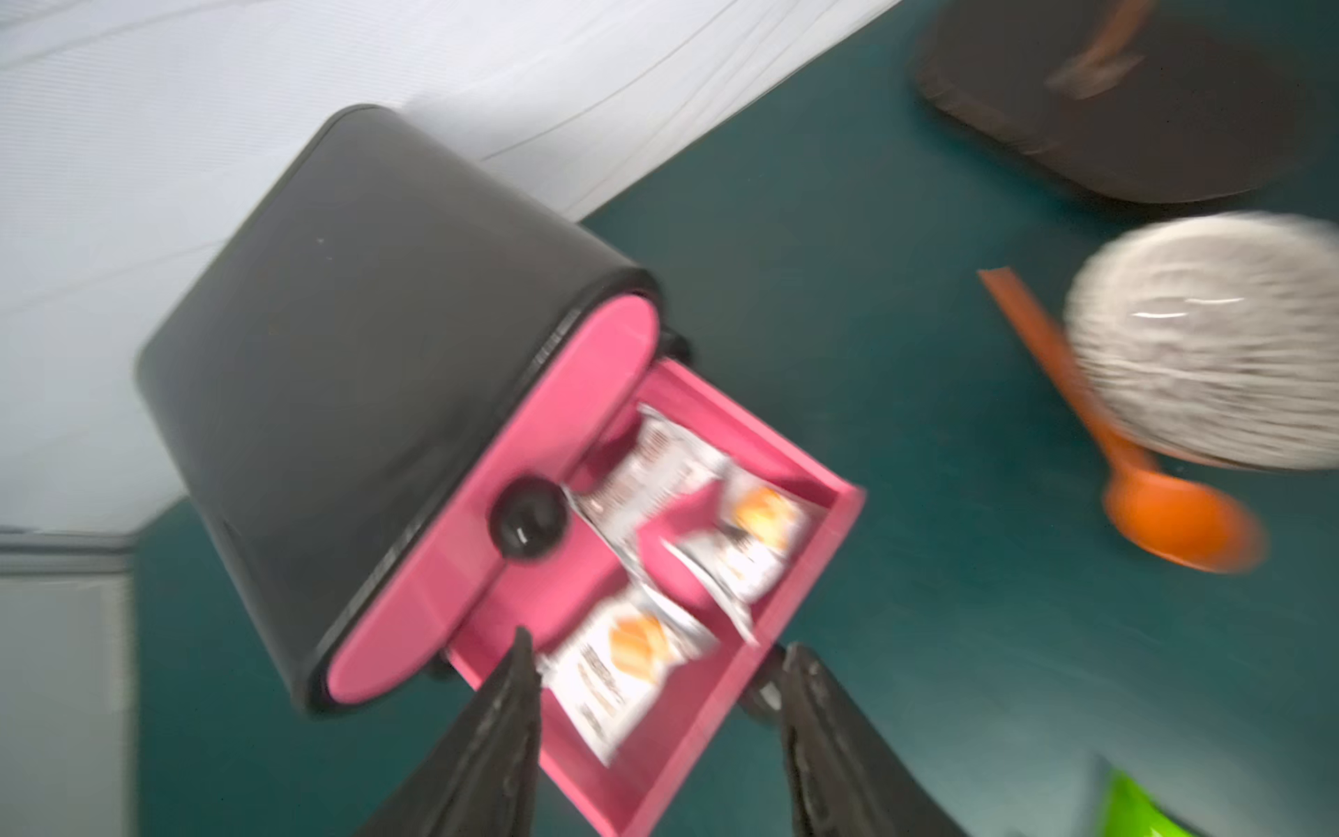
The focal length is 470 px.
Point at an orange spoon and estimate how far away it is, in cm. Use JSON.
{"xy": [1178, 518], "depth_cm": 22.8}
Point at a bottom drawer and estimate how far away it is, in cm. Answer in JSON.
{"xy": [546, 594], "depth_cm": 23.8}
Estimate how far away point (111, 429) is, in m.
0.365
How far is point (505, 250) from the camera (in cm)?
17.3
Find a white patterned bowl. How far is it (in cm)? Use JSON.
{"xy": [1201, 309], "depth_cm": 22.8}
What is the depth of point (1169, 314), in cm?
22.9
